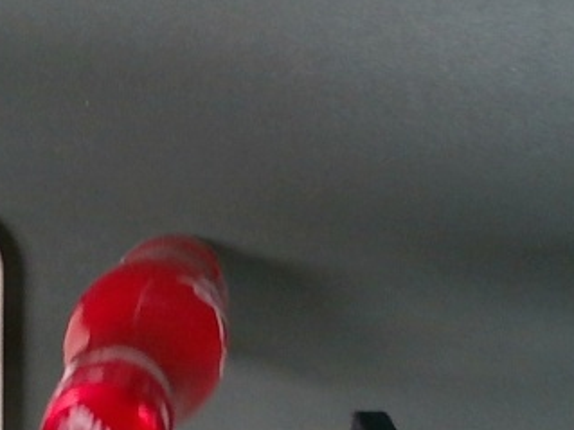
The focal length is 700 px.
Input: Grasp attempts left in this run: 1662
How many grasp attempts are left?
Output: 1662 grasp attempts left.
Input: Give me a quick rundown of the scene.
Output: A shiny red bottle stands at the lower left on a plain dark grey surface, casting a soft shadow to the right. A small dark tip pokes in at the bottom edge, and a sliver of something pale shows at the left edge. The rest of the surface is empty.
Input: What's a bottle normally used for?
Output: It's normally used to hold a liquid so it can be stored, carried and poured or drunk.
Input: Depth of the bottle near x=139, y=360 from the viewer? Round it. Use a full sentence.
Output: The bottle near x=139, y=360 is at a depth of 17 centimetres.
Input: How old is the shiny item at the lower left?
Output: Can't tell its age from a photo.
